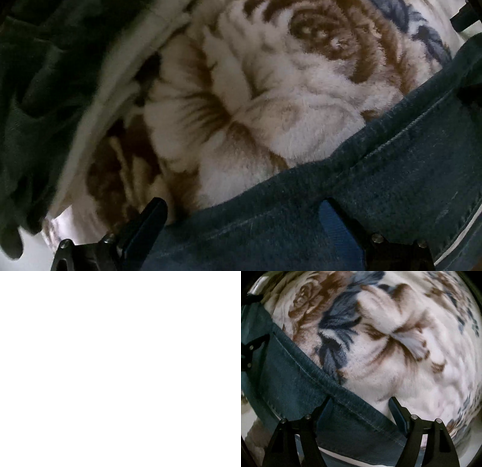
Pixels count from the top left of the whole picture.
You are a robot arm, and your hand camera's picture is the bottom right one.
Input: Estimate the true distance between the jeans near 293,376 and the spot at 365,419. (Unit: cm) Number only.
Output: 9.8
Input: Taking depth into account, what's the distance between the spot at 355,386 and the spot at 383,337, in cm? Number only.
Output: 5.7
Input: please estimate depth for the spot at 355,386
(Unit: cm) Number only.
Output: 9.2
